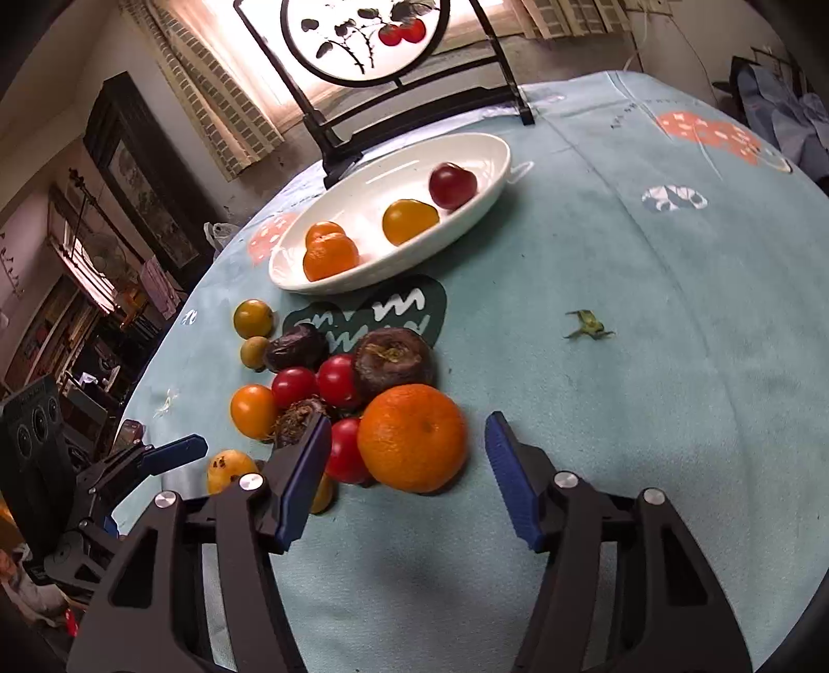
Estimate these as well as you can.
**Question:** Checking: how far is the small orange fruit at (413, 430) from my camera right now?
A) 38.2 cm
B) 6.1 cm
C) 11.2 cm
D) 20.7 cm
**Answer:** C

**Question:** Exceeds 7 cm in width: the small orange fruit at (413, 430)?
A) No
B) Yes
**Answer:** A

